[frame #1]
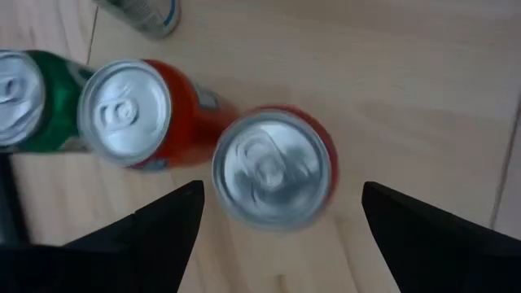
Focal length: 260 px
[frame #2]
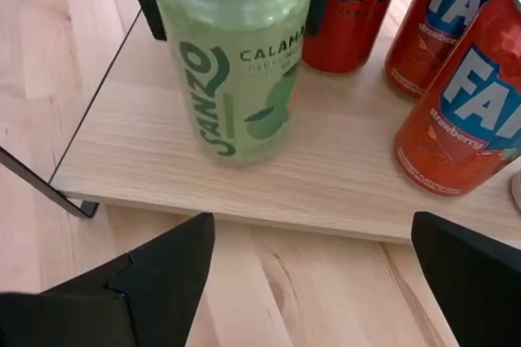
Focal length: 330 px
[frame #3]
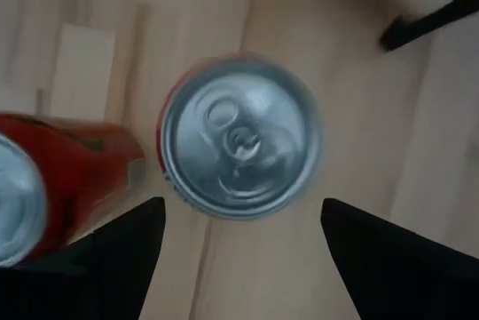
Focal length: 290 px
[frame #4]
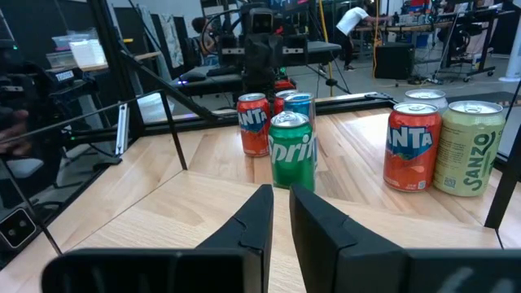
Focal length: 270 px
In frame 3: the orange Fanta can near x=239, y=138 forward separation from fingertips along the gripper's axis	0.5 cm
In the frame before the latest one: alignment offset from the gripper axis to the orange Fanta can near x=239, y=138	0.3 cm left, 2.8 cm up
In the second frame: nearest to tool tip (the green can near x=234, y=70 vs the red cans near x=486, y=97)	the green can
